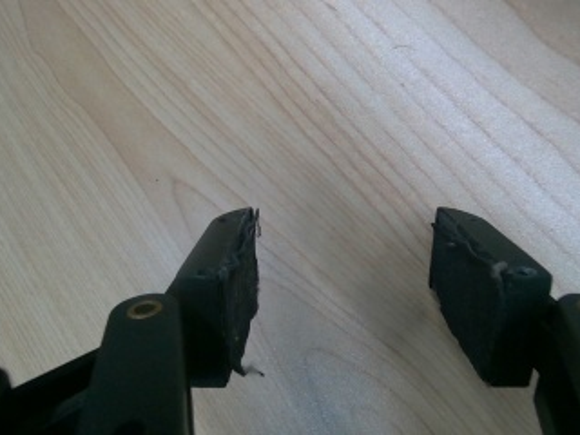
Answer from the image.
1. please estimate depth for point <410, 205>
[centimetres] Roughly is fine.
11
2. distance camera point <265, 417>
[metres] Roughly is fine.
0.13
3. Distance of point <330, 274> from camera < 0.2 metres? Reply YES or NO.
YES.
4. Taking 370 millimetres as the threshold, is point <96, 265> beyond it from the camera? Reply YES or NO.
NO.
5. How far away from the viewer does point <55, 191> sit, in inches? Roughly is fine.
7
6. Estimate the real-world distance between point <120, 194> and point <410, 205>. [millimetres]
108
